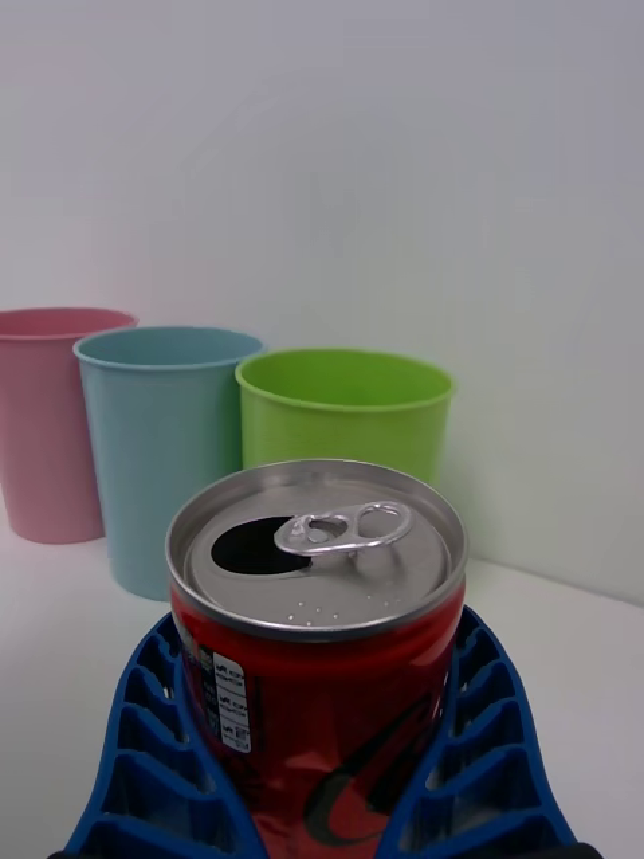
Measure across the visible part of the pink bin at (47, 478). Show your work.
Physical span: about 27.0 cm
Edge pixels: (68, 308), (68, 541)
Span in the image = 541 - 308 = 233 px
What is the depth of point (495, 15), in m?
0.412
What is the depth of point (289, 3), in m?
0.478
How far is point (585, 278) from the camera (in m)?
0.440
